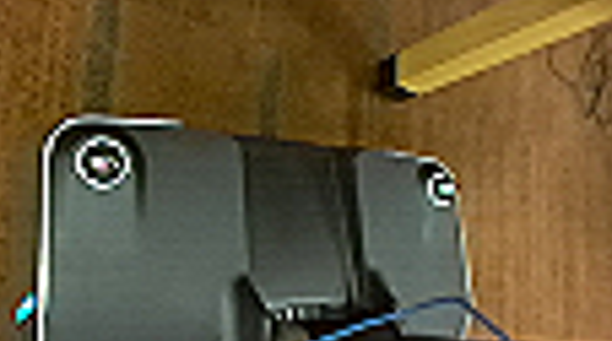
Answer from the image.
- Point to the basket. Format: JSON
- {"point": null}
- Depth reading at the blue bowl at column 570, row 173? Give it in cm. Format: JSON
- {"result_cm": null}
- What is the direct line distance between point column 327, row 83 and point column 414, row 116? Give it in cm. Format: JSON
- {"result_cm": 26.9}
